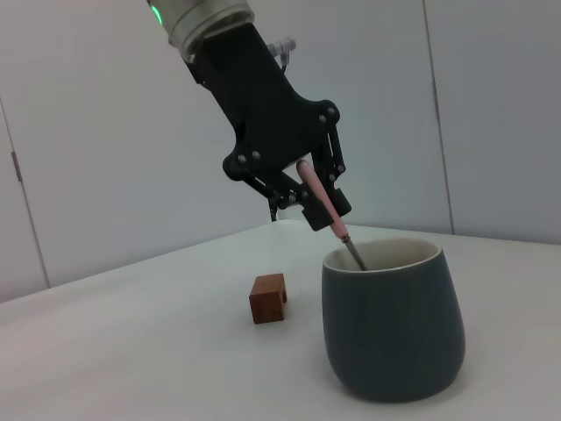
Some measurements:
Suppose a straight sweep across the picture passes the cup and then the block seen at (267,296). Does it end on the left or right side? left
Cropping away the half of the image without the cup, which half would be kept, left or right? right
